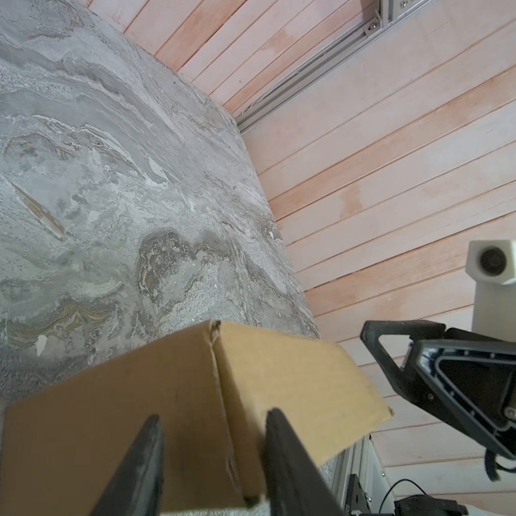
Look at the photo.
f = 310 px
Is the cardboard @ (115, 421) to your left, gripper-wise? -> yes
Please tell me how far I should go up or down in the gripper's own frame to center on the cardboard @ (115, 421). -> down by 2.1 centimeters
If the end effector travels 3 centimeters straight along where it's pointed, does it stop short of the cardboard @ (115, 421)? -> no
